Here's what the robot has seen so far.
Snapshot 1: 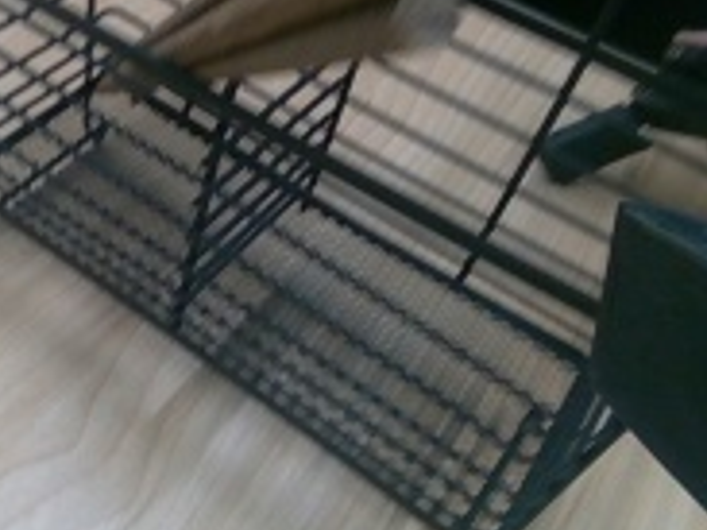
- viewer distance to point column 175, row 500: 9.8 inches
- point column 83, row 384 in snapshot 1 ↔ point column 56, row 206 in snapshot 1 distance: 3.1 inches
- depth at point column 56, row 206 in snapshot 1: 12.0 inches
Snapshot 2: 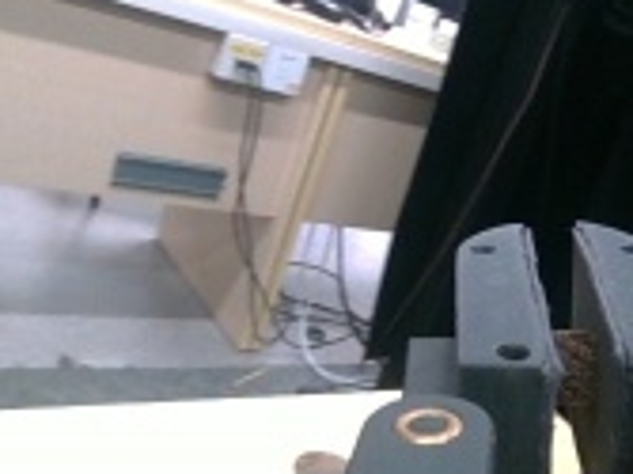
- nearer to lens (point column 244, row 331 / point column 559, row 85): point column 559, row 85
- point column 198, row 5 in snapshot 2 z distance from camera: 58.4 inches
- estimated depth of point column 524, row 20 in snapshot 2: 57.5 inches
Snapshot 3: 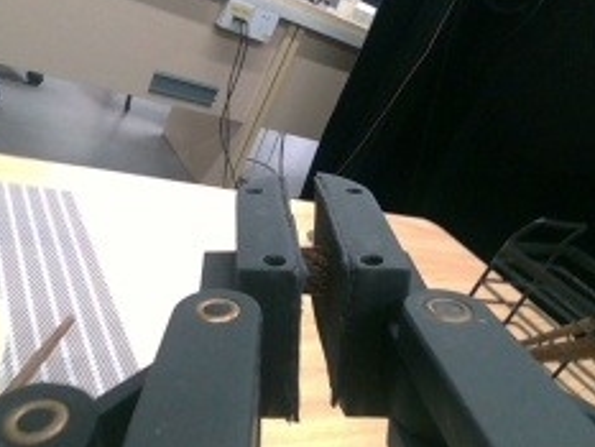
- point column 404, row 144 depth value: 65.4 inches
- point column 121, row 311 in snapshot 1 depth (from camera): 11.2 inches
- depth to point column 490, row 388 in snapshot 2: 3.1 inches
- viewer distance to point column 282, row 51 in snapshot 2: 62.2 inches
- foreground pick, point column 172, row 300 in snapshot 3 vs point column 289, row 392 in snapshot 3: point column 289, row 392 in snapshot 3
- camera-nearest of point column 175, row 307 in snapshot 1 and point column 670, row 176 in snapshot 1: point column 175, row 307 in snapshot 1
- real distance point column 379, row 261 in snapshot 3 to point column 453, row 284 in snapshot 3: 21.3 inches
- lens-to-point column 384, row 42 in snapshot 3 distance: 59.8 inches
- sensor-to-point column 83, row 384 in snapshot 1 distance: 10.3 inches
